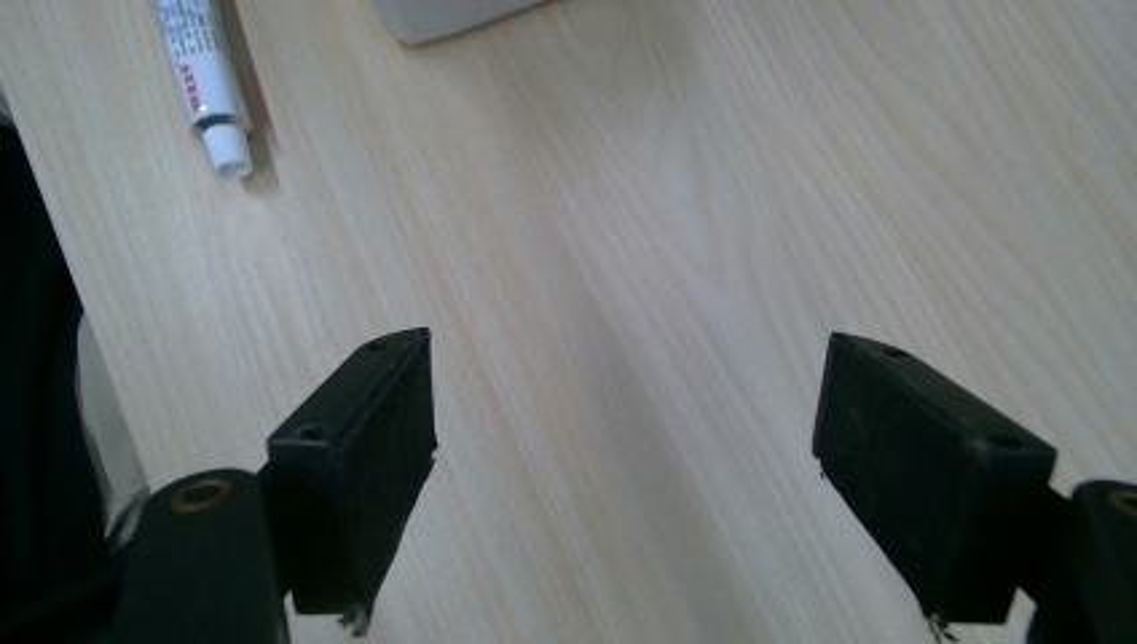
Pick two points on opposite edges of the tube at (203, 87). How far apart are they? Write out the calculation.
Real size ≈ 2.1 cm
Edge pixels: (179, 94), (233, 79)
Apparent size = √((233 − 179)² + (94 − 79)²) = 56 px
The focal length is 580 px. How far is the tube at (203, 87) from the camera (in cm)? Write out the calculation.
Depth = focal length × real size ÷ apparent size = 580 × 2.1 ÷ 56 = 21.8 cm
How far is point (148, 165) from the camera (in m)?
0.238
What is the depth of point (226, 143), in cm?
22.4
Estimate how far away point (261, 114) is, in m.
0.244
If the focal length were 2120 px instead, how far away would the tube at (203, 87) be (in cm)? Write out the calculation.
Depth = focal length × real size ÷ apparent size = 2120 × 2.1 ÷ 56 = 79.5 cm
